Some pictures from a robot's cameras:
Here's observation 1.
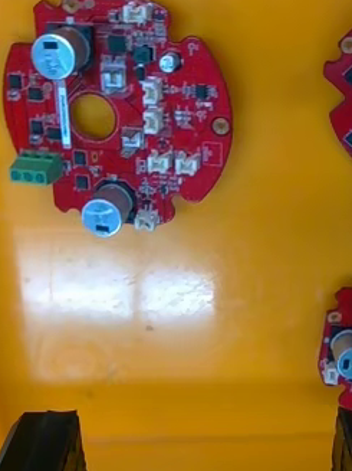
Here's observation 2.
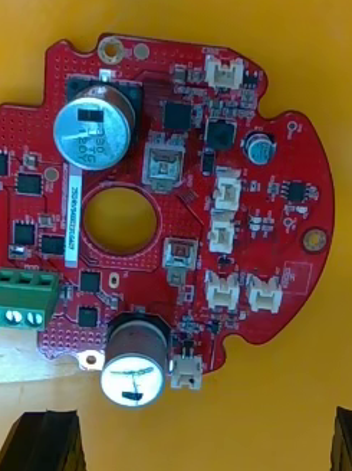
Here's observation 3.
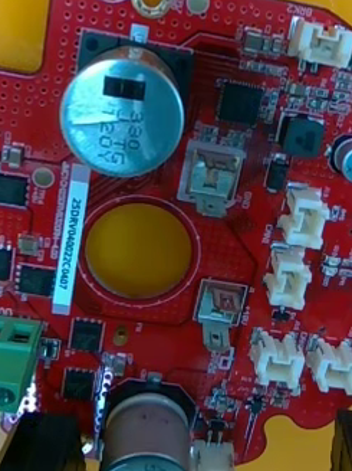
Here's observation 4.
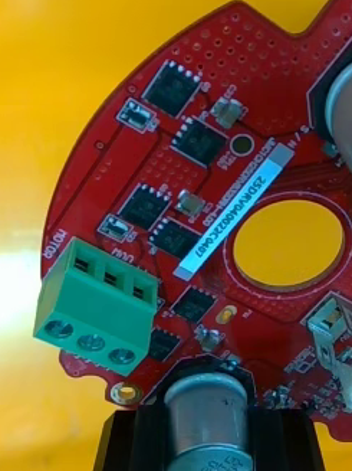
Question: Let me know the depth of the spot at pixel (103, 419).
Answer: 9.0 inches

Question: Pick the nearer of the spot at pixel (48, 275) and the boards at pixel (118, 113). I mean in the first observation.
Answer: the boards at pixel (118, 113)

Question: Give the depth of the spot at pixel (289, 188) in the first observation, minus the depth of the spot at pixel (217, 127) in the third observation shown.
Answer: 5.7 inches

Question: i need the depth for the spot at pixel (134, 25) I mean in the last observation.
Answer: 5.7 inches

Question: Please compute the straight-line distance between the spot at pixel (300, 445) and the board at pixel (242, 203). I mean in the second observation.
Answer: 4.1 inches

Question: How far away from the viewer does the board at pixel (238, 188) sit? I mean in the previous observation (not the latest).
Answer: 3.7 inches

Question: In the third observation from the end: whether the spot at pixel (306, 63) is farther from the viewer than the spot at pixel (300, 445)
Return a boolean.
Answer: false

